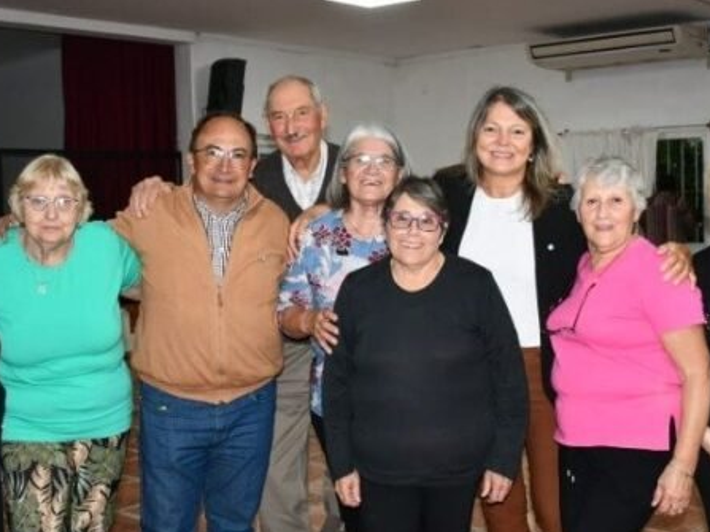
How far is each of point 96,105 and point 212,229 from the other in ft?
26.5

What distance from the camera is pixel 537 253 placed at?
2527 millimetres

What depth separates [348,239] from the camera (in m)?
2.63

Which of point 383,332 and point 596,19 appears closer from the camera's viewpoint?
point 383,332

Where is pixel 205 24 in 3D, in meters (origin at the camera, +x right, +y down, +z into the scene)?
(-1.28, -2.09, 8.95)

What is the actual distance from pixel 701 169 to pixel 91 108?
5969 mm

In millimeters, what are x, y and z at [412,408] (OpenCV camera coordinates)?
(129, 320, 2274)

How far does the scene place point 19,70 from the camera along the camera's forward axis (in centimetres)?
1245

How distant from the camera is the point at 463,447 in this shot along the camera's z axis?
2.30 metres

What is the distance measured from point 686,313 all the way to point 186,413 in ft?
4.29

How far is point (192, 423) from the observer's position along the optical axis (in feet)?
8.86

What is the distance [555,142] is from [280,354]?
94cm

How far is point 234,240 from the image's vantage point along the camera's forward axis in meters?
2.71

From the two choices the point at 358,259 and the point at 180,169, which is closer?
the point at 358,259

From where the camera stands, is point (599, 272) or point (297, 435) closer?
point (599, 272)

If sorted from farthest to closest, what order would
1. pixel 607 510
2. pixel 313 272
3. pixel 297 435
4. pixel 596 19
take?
pixel 596 19
pixel 297 435
pixel 313 272
pixel 607 510

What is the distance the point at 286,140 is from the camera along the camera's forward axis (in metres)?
3.15

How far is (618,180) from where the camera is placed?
2.30m

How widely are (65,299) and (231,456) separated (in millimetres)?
647

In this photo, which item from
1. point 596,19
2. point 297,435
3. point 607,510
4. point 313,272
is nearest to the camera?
point 607,510

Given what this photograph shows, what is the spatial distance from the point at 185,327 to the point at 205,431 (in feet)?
0.93

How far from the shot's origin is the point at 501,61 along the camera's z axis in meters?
10.4

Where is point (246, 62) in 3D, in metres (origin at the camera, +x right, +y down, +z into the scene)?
(-1.01, -1.91, 9.67)
